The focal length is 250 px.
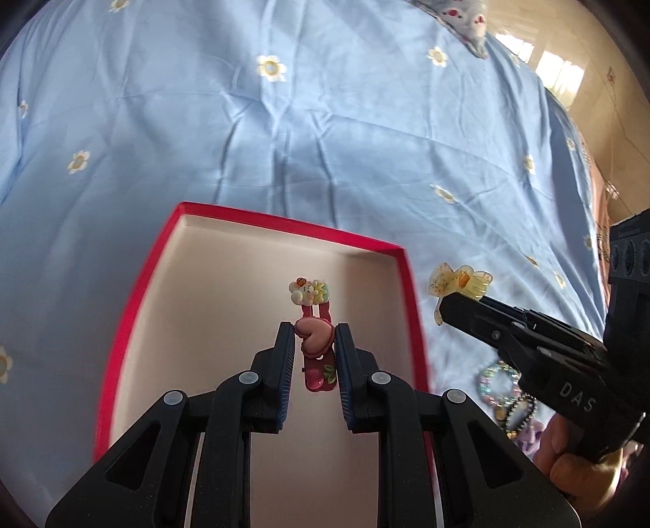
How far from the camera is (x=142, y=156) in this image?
26.6 cm

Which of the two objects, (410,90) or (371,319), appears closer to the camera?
(371,319)

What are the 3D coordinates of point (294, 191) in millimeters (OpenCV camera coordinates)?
(-23, -90, 290)

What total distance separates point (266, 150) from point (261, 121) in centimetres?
4.7

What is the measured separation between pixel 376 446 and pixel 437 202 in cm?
32.3

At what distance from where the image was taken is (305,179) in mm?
295

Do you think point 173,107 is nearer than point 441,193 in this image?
Yes

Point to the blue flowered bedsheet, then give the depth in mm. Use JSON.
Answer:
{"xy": [325, 122], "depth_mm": 331}

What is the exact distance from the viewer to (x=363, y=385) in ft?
0.256

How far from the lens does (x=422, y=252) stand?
0.879 feet

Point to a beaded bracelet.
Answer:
(498,384)

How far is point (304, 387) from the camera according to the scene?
0.160 metres

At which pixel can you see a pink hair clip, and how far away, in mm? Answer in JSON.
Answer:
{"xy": [315, 345], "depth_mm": 115}

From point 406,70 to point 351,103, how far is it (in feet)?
0.458

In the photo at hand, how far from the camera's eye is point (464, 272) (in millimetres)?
132

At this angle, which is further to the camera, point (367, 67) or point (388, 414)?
point (367, 67)

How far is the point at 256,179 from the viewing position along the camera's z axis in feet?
0.973

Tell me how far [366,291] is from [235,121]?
284 millimetres

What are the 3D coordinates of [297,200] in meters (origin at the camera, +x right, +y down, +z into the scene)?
(-0.018, -0.077, 0.285)

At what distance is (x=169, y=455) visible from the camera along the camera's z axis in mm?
43

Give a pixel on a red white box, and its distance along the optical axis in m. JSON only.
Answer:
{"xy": [228, 325], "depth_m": 0.171}
